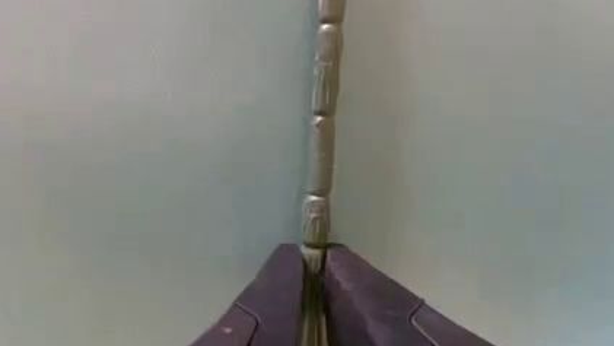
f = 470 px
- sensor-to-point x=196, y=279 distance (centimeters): 10
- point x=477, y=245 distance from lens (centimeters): 10
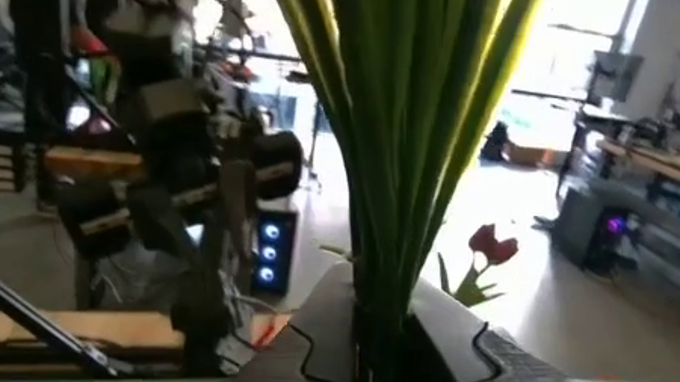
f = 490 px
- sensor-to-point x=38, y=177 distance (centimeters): 169
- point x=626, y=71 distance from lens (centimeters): 369
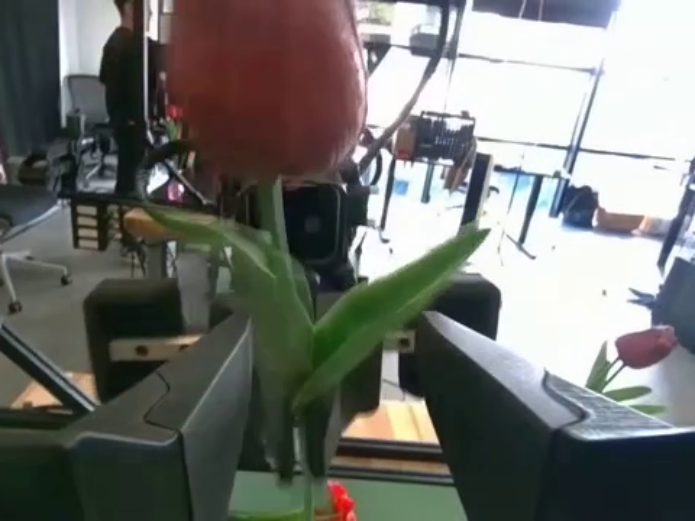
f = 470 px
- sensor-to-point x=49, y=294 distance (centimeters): 257
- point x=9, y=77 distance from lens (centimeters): 319
